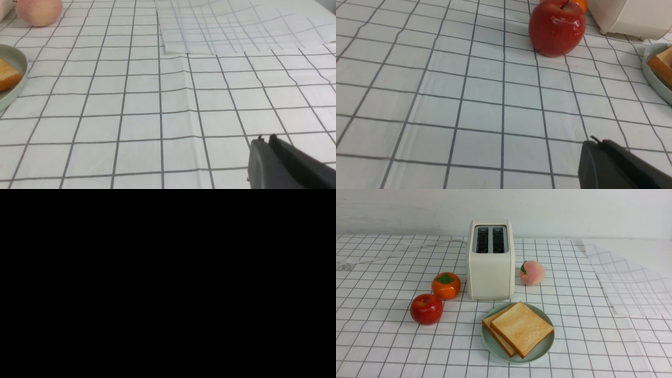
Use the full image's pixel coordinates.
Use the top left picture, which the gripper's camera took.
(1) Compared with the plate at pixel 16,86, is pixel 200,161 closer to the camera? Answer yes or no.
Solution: Yes.
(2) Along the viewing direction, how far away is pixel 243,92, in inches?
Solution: 12.5 inches.
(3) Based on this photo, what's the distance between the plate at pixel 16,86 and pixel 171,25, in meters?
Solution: 0.284 meters.
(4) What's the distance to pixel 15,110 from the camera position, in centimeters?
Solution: 29.5 centimeters.
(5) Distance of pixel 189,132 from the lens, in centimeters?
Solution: 26.9 centimeters.
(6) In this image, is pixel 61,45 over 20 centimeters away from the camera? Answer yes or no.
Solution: Yes.
